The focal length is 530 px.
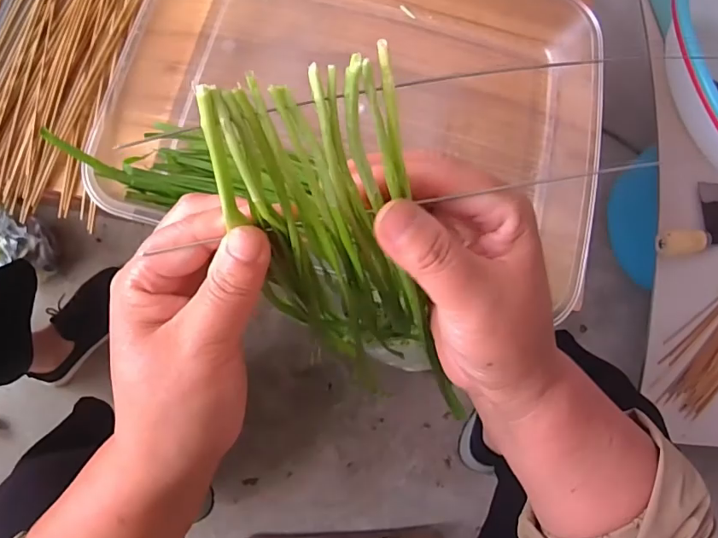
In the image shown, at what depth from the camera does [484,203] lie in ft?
0.71

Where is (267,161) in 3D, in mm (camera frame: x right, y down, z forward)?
(-32, -38, 182)

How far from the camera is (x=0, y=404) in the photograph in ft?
2.56

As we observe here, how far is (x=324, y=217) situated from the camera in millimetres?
206

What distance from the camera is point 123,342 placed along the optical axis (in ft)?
0.68

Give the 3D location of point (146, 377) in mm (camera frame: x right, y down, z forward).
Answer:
(-86, 46, 200)

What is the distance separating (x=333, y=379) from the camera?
839mm

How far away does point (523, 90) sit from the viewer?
0.42 metres

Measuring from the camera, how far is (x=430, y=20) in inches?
16.52

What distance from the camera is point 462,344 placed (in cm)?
21.9

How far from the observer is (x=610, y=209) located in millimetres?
858

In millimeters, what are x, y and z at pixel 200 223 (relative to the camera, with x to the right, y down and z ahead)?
(-64, -19, 206)
